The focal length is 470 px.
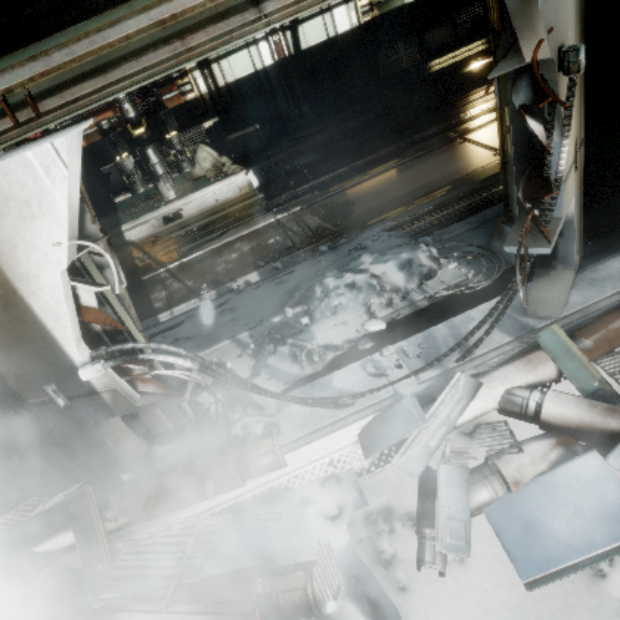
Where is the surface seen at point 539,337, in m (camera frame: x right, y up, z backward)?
(1.73, -0.20, -3.77)

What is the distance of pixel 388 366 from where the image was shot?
4.11 meters

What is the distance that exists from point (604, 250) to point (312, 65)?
851cm

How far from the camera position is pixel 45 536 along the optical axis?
363 centimetres

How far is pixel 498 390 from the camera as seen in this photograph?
12.0 feet

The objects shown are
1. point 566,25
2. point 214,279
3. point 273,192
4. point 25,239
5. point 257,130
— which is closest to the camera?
point 25,239

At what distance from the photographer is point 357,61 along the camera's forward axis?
1103 centimetres

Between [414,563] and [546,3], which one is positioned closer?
[546,3]

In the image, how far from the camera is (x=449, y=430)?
3.45 metres

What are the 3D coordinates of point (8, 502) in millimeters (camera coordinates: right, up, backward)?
(-2716, -1726, -4076)

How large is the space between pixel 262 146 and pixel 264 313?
564 centimetres

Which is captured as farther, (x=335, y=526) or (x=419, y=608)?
(x=335, y=526)

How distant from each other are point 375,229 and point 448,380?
11.6 ft

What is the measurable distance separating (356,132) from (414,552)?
27.9 feet

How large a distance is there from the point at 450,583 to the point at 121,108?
9.05m

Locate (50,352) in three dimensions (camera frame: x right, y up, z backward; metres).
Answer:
(-1.74, -0.28, -3.03)

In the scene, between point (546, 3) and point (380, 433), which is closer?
point (546, 3)

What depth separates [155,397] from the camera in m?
3.34

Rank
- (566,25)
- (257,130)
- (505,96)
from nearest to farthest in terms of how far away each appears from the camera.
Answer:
(566,25)
(505,96)
(257,130)

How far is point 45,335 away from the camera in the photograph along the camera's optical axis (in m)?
2.95

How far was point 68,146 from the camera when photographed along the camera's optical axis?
2.20m

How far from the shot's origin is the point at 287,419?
4.02m

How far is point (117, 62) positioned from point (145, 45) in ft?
0.72
